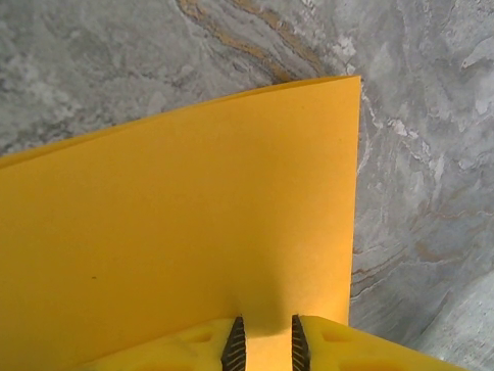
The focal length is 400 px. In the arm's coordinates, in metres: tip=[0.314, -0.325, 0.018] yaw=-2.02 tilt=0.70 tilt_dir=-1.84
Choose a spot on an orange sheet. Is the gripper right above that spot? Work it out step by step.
Orange sheet: pixel (77, 249)
Going straight down, the gripper lands at: (258, 331)
Offset right in the image ≈ -0.036 m
Offset up in the image ≈ 0.034 m
Image right, in the arm's axes = (cos(yaw), sin(yaw)) = (cos(-2.02), sin(-2.02)) = (-0.434, -0.901)
Image up, in the arm's axes = (-sin(yaw), cos(yaw)) = (0.901, -0.434)
Move = offset right · image right + offset up · image up = -0.036 · (-0.434, -0.901) + 0.034 · (0.901, -0.434) = (0.046, 0.018) m
New position = tip + move = (0.314, -0.325) + (0.046, 0.018) = (0.360, -0.307) m
Length of the move = √(0.046² + 0.018²) = 0.049 m
Lined up (within 0.02 m)? 0.049 ≥ 0.02, so no
